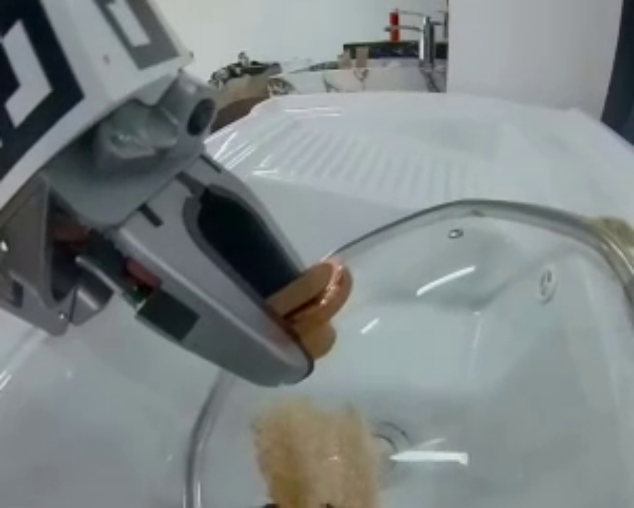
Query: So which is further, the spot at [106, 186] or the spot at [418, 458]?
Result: That's the spot at [418, 458].
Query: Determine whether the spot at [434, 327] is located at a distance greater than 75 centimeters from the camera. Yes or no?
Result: no
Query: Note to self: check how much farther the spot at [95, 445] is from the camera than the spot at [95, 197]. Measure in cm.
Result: 9.0 centimeters farther.
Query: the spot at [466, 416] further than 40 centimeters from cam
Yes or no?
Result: no
